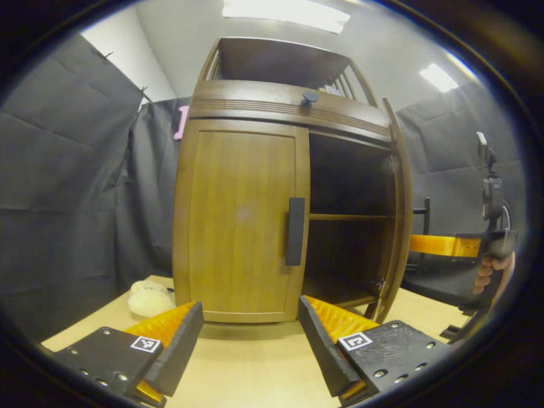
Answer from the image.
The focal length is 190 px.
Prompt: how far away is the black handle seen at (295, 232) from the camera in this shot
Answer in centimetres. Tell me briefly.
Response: It's 34.5 centimetres away.

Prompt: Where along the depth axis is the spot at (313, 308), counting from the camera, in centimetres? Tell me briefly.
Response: Roughly 11.4 centimetres from the viewpoint.

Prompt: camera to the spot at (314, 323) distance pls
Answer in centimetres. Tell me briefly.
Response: Somewhere near 9.4 centimetres.

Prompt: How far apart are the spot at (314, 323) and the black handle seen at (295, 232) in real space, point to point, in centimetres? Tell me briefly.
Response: roughly 25.3 centimetres

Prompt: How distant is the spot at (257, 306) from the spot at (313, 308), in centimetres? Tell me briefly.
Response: Looks like 29.0 centimetres.

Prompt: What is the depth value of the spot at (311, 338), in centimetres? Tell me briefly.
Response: Roughly 8.9 centimetres.

